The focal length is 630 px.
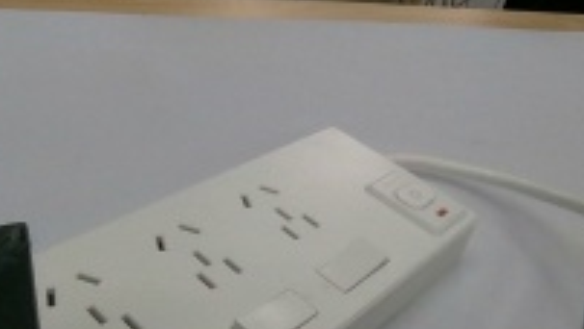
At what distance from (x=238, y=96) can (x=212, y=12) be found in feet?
0.553

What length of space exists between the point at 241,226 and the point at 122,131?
110 mm

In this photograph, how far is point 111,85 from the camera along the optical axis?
0.351 m

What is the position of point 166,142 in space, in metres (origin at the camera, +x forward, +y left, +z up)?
(0.316, 0.064, 0.011)

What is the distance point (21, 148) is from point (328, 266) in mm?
156

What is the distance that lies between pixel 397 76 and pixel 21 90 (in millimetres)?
246

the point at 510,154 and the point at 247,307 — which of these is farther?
the point at 510,154

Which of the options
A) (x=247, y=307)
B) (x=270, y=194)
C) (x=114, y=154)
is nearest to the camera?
(x=247, y=307)

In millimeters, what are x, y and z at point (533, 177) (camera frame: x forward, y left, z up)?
(369, -137, -8)

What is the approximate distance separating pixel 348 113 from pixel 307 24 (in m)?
0.131

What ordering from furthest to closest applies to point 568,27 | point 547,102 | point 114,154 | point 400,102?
point 568,27, point 547,102, point 400,102, point 114,154

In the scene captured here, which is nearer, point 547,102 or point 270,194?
point 270,194

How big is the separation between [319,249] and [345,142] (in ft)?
0.277

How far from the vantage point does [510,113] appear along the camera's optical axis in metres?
0.434

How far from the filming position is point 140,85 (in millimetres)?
358

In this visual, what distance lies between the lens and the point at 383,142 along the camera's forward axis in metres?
0.364

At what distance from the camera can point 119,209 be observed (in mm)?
265

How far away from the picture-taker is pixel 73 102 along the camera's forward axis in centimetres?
32.7

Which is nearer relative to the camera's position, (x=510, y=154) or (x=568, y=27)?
(x=510, y=154)

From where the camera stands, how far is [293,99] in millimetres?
383

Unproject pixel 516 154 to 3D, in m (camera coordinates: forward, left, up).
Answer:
(0.386, -0.133, 0.005)

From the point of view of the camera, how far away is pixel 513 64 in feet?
1.669

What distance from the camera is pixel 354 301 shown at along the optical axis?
217 millimetres
